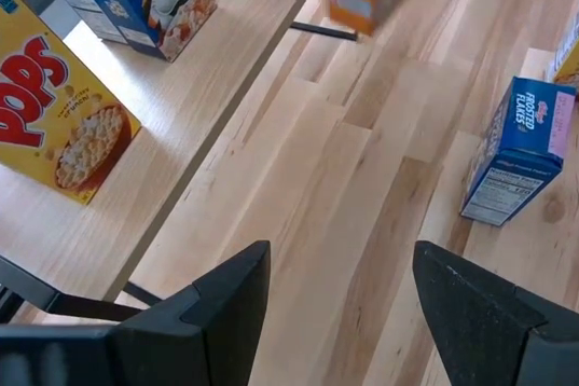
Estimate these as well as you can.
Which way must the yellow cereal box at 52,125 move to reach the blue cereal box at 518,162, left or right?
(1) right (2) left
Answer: (1) right
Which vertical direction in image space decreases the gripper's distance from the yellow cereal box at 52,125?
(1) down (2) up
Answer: (2) up
